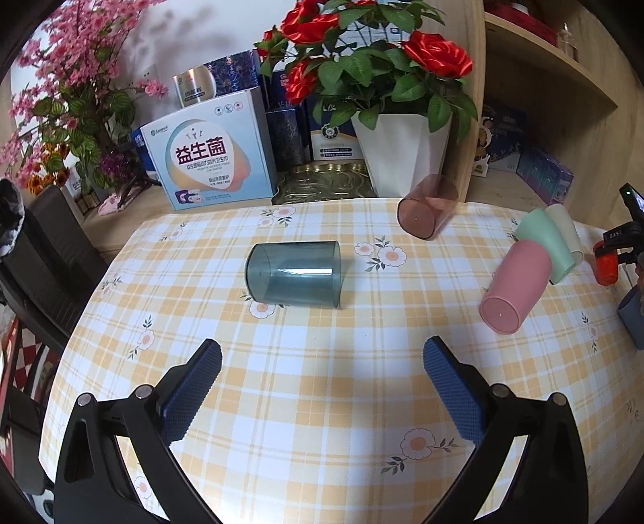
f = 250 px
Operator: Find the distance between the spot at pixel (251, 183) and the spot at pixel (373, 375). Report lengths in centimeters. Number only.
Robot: 43.6
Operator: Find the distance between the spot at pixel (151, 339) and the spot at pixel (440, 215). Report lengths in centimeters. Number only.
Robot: 42.5
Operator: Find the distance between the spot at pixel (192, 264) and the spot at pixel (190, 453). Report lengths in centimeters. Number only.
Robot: 26.7
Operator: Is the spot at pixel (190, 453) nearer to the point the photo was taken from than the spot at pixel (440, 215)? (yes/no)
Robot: yes
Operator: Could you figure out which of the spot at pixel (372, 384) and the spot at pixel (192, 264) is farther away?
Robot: spot at pixel (192, 264)
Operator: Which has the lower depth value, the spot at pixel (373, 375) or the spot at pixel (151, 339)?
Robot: spot at pixel (373, 375)
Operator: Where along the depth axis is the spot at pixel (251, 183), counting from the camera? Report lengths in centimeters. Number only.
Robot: 48.5
